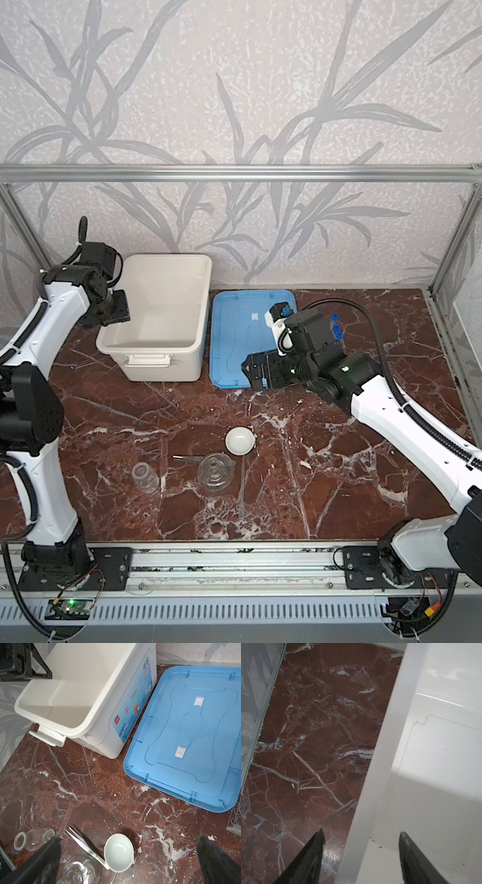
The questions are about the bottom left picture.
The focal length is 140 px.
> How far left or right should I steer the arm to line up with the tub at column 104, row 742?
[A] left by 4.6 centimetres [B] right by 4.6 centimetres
[A]
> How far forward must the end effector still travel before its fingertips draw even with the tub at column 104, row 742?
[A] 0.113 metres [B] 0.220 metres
[B]
